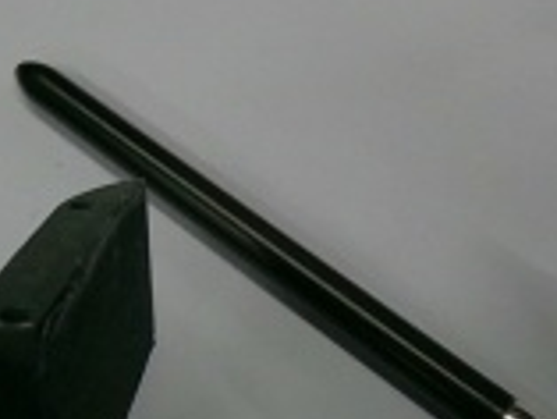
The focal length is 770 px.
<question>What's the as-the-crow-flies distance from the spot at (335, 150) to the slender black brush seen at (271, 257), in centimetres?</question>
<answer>2.3</answer>
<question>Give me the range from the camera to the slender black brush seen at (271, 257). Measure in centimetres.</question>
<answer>12.2</answer>
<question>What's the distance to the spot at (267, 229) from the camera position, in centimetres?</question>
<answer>12.4</answer>
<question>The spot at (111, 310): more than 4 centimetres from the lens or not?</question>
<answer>yes</answer>
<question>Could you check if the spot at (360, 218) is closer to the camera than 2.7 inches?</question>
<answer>no</answer>
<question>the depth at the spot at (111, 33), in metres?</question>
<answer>0.149</answer>
